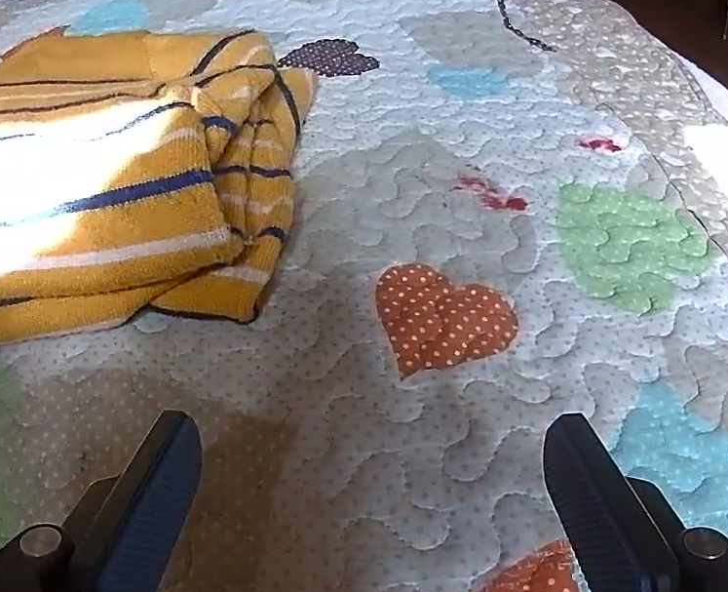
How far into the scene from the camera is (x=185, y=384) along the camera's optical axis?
0.21m

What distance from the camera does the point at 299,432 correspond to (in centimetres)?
19.9

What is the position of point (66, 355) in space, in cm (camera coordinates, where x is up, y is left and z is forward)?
(-2.5, 12.0, 22.1)

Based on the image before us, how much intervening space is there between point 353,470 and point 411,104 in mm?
242

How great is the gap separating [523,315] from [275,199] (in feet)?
0.37

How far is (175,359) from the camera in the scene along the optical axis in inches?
8.70

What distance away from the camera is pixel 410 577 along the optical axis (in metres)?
0.16

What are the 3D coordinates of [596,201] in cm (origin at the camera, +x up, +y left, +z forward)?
(4.7, -11.7, 28.4)

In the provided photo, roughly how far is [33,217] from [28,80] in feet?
0.48

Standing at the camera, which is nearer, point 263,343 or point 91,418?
point 91,418

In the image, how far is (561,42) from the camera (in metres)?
0.42

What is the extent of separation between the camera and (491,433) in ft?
0.64

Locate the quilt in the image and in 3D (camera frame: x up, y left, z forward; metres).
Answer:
(481, 273), at (0.009, -0.050, 0.250)

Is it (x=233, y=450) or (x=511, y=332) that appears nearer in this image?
(x=233, y=450)

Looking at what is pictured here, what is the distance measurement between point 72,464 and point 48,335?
0.06m

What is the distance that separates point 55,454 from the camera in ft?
0.62

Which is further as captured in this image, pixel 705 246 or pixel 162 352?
pixel 705 246

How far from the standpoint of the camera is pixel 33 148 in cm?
21.6
